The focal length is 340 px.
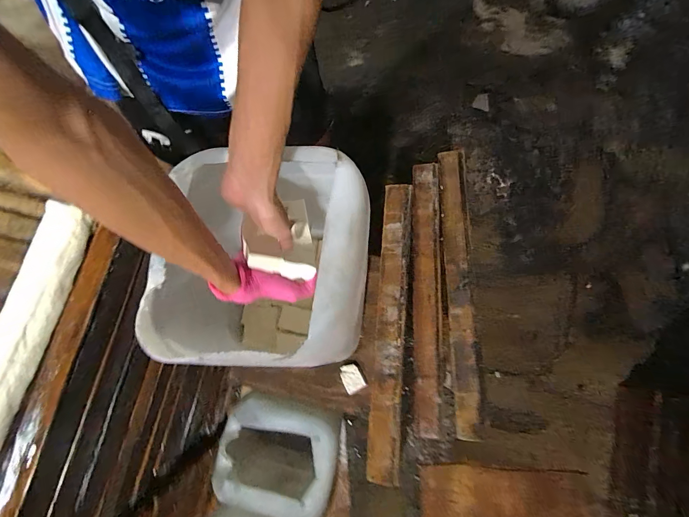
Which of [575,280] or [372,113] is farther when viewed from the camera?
[372,113]

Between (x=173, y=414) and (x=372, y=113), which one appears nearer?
(x=173, y=414)

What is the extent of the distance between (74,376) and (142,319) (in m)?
0.096

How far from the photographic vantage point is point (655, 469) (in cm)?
95.0

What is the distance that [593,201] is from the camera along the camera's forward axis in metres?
1.252

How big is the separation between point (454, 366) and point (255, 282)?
0.397 meters

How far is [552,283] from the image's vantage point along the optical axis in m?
1.218

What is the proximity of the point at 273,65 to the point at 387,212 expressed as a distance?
410mm

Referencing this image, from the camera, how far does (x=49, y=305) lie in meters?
0.390

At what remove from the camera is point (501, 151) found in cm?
131.0

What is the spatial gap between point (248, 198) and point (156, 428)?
542mm

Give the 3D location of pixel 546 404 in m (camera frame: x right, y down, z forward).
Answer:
(0.676, 0.489, 1.130)

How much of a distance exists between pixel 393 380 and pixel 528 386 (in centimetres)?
79.3

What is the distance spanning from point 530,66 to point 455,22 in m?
0.367

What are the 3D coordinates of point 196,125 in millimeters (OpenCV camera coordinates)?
(-239, -214, 547)

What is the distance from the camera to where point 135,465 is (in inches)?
23.66

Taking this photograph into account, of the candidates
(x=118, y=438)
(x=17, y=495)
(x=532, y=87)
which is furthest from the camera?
(x=532, y=87)

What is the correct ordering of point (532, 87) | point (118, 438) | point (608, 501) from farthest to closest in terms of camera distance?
point (532, 87)
point (608, 501)
point (118, 438)

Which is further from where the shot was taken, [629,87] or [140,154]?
[629,87]

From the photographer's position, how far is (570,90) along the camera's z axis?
1.296 metres

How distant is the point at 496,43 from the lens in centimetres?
139.4

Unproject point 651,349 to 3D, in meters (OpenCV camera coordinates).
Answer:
(1.025, 0.305, 1.130)

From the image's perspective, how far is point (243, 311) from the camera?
761 millimetres
